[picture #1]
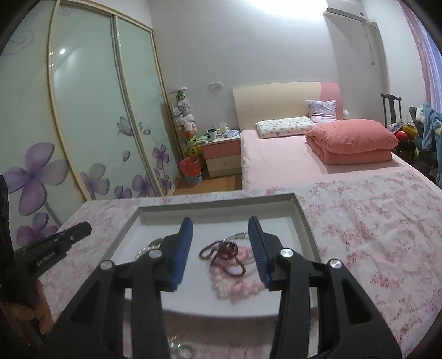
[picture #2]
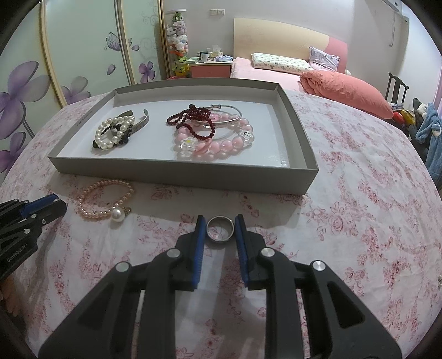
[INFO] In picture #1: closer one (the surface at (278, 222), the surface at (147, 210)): the surface at (278, 222)
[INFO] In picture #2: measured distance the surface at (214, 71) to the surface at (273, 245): 192.4 cm
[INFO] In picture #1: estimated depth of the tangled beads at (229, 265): 21.3 cm
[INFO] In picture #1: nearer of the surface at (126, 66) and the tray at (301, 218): the tray at (301, 218)
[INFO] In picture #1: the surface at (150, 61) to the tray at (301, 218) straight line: 231.3 cm
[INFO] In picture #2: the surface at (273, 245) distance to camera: 11.6 cm
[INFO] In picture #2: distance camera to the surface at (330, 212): 13.0 cm
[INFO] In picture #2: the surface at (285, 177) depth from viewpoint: 12.4 cm
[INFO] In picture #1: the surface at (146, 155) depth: 151.7 cm
